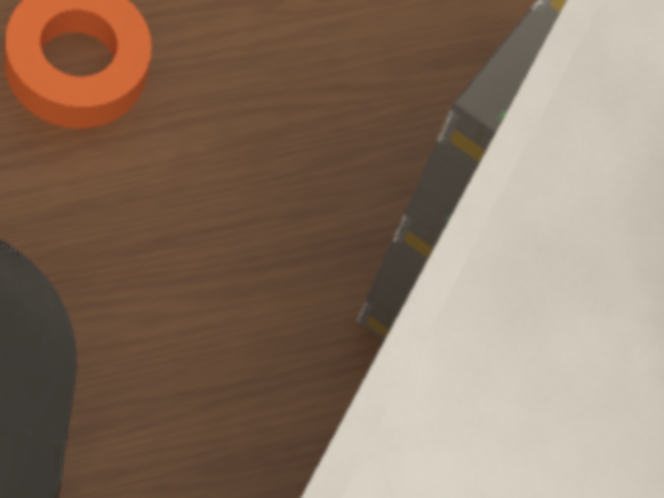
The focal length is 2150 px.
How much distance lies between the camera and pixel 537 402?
45.9 centimetres

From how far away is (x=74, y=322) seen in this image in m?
0.872

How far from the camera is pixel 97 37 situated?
0.926 m

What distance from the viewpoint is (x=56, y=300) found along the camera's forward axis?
61.9 centimetres
